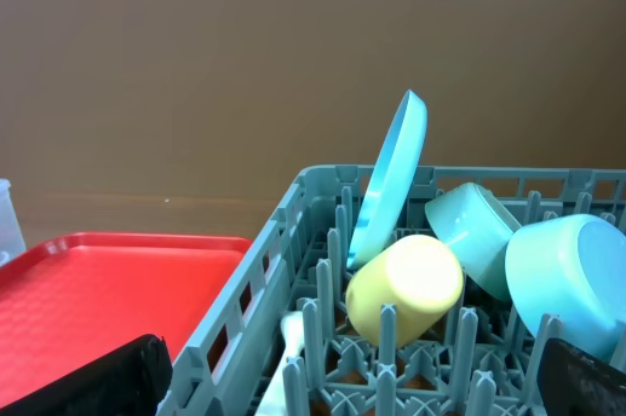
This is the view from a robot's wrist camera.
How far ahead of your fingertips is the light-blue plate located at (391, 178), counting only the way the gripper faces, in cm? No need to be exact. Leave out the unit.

24

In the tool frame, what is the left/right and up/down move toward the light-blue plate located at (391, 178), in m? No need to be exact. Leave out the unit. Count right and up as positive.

[0.03, -0.04]

